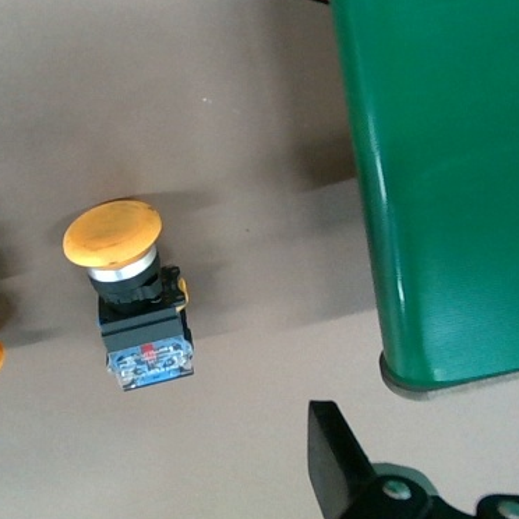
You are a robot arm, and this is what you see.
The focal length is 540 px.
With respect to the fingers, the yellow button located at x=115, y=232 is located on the left.
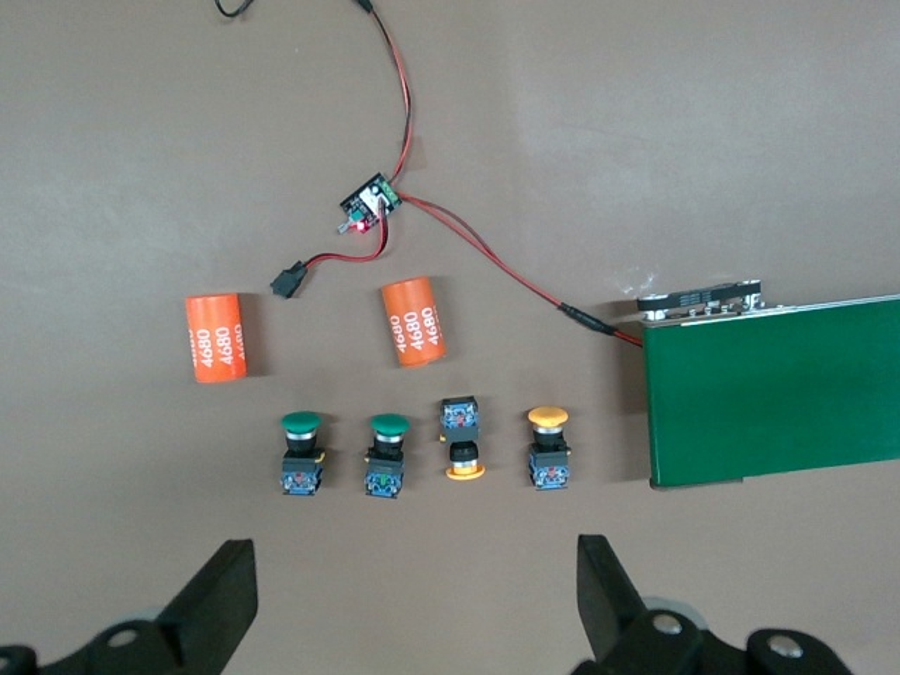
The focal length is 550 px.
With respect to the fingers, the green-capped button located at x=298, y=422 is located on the left.
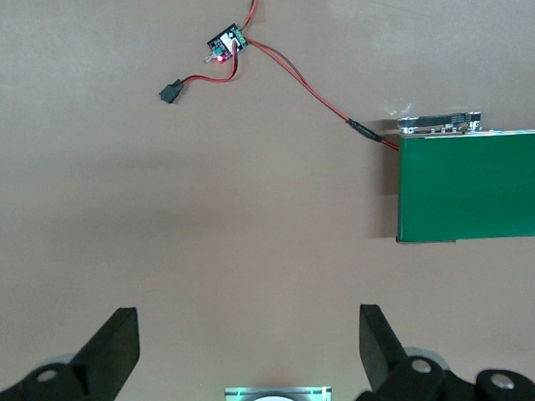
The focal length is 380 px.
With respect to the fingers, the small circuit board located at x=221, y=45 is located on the left.
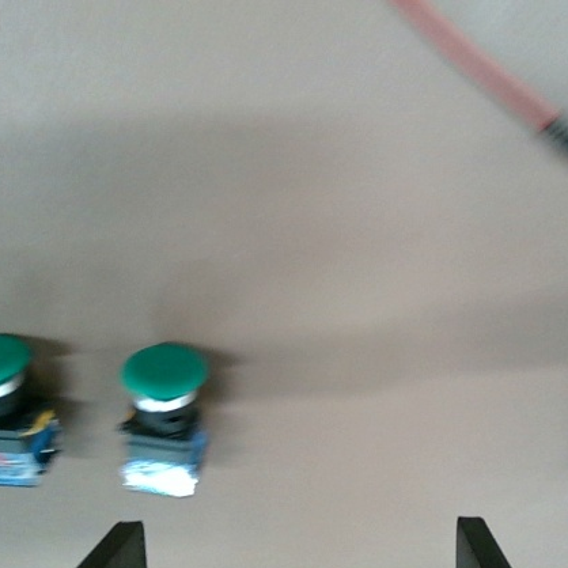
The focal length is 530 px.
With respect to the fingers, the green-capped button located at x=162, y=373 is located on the left.
